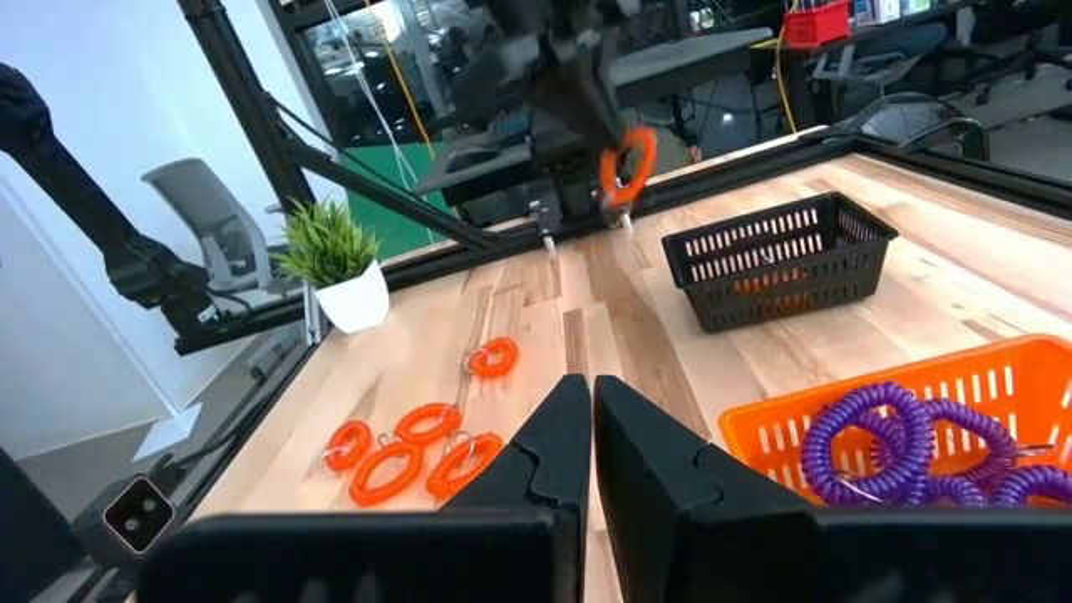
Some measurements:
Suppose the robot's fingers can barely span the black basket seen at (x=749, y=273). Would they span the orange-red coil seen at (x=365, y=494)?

Yes.

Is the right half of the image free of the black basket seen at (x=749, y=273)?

No.

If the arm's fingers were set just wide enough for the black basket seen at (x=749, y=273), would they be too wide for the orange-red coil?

Yes.

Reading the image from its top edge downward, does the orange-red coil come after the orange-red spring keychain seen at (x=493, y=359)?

Yes.

